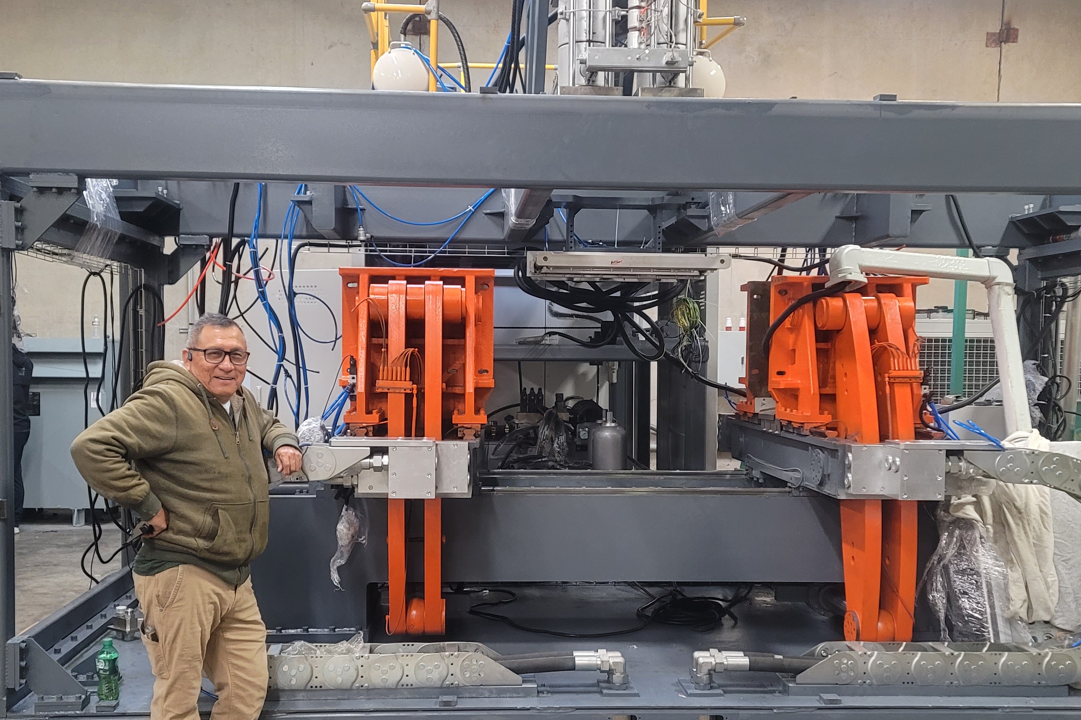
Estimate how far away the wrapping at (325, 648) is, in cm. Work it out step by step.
Opposite edges: (281, 649), (369, 647)
Real size ≈ 31.6 cm
Size in pixels = √((369 − 281)² + (649 − 647)²) = 88 px
Focal length ≈ 1190 px
Distance from the camera = focal length × real size ÷ size in pixels = 1190 × 31.6 ÷ 88 = 427.3 cm
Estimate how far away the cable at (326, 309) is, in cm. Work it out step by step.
Opposite edges: (314, 294), (314, 342)
Real size ≈ 21.5 cm
Size in pixels = 342 − 294 = 48 px
Distance from the camera = focal length × real size ÷ size in pixels = 1190 × 21.5 ÷ 48 = 533.0 cm
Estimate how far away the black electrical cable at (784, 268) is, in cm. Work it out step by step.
Opposite edges: (738, 259), (828, 260)
Real size ≈ 39.5 cm
Size in pixels = √((828 − 738)² + (260 − 259)²) = 90 px
Distance from the camera = focal length × real size ÷ size in pixels = 1190 × 39.5 ÷ 90 = 522.3 cm
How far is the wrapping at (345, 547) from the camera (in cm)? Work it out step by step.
Opposite edges: (353, 504), (338, 590)
Real size ≈ 33.0 cm
Size in pixels = √((353 − 338)² + (590 − 504)²) = 87 px
Distance from the camera = focal length × real size ÷ size in pixels = 1190 × 33.0 ÷ 87 = 451.4 cm
